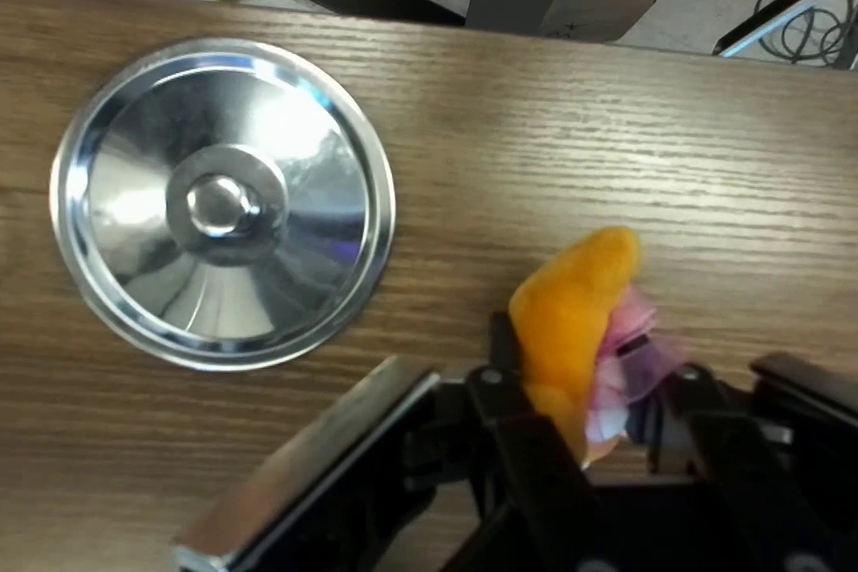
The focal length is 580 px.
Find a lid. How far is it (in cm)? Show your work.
Position in the image: (222, 179)
Opposite edges: (149, 55), (299, 354)
Span in the image = √((299 - 149)² + (354 - 55)²) = 335 px
True span ≈ 9.9 cm
Depth = focal length · true span / span in the image = 580 · 9.9 / 335 = 17.1 cm
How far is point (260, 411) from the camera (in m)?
0.180
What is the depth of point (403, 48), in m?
0.182
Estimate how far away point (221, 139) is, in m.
0.175
